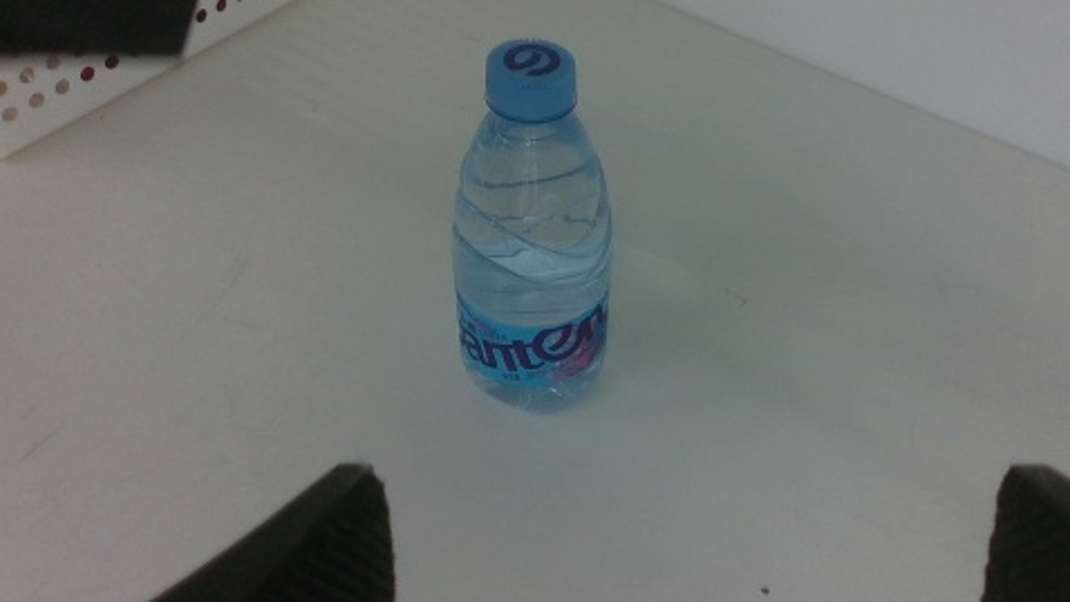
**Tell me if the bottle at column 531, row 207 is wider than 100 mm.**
No.

